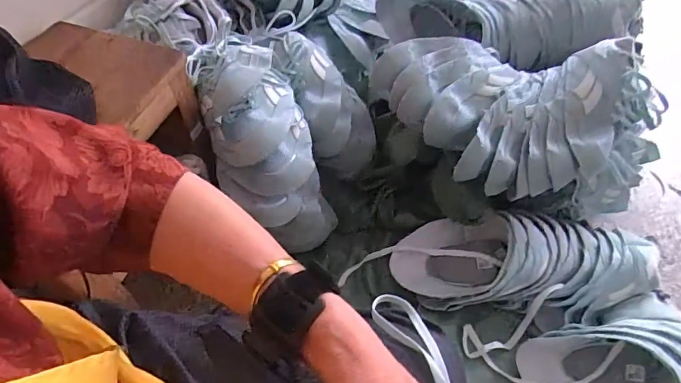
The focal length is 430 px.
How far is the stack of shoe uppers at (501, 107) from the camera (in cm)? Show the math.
Endpoints: (370, 91), (621, 93)
True span ≈ 42.2 cm
Apparent span = sqrt((621 - 370)^2 + (93 - 91)^2) = 251 px
Distance from the camera = focal length * true span / apparent span = 430 * 42.2 / 251 = 72.3 cm
